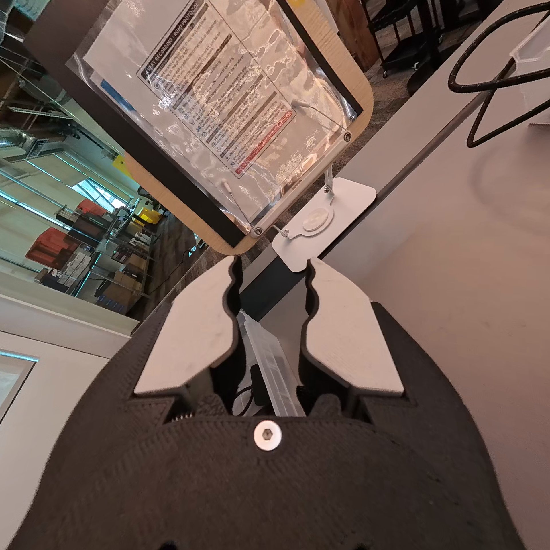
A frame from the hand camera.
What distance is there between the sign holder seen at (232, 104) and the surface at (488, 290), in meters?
0.398 meters.
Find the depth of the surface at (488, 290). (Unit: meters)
0.254 meters.
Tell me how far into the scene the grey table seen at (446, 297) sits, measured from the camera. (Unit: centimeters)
27.7 centimeters.
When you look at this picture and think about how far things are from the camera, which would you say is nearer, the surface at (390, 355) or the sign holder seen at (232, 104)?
The surface at (390, 355).
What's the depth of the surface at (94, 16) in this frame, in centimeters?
28.3 centimeters.
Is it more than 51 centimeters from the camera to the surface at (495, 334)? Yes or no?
No.
